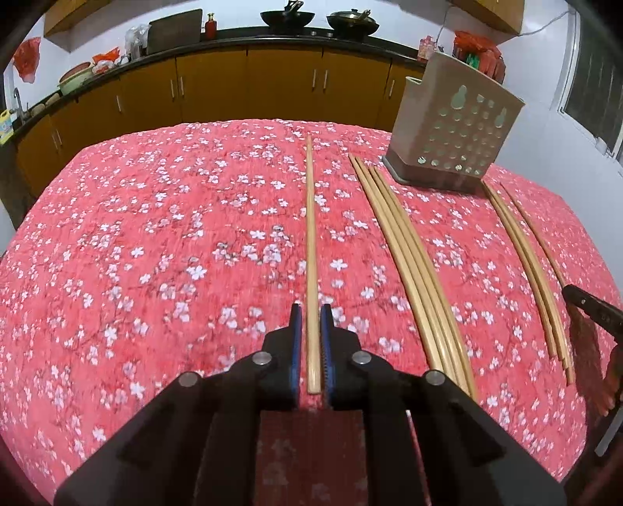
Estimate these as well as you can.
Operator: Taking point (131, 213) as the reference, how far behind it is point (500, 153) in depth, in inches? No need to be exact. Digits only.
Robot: 48
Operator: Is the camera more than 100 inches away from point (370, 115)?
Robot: No
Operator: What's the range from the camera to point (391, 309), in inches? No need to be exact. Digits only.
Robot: 5
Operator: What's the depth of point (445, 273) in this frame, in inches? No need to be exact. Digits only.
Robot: 6
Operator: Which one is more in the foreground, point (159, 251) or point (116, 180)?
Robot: point (159, 251)
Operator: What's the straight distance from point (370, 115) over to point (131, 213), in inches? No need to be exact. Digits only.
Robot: 55
